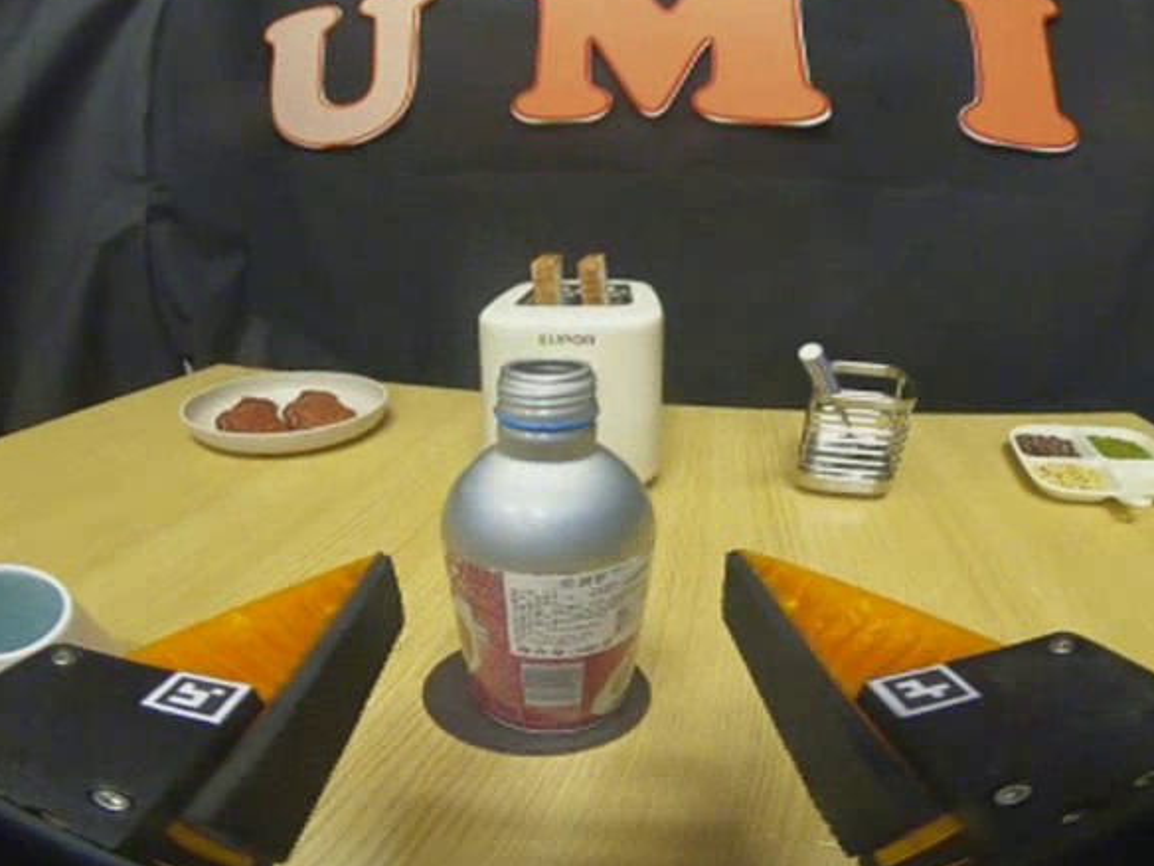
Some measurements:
For the bottle at pixel (548, 522), the width is 0.069 m.
Going straight from the dark round coaster at pixel (451, 706) to the plate at pixel (275, 384) covers 0.527 m.
